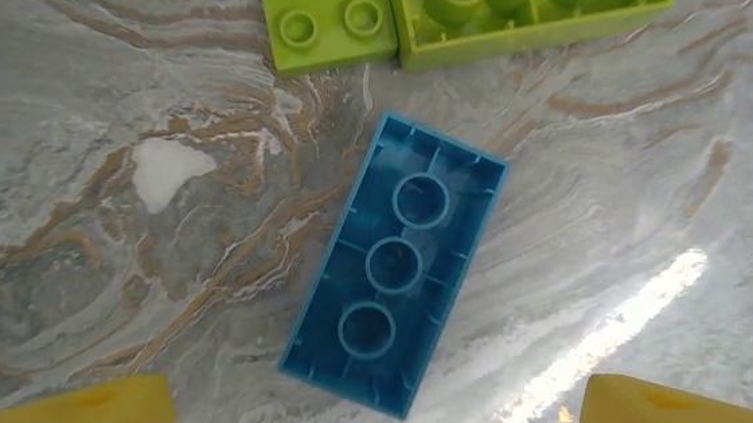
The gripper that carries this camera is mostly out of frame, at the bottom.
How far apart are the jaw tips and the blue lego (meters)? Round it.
0.04

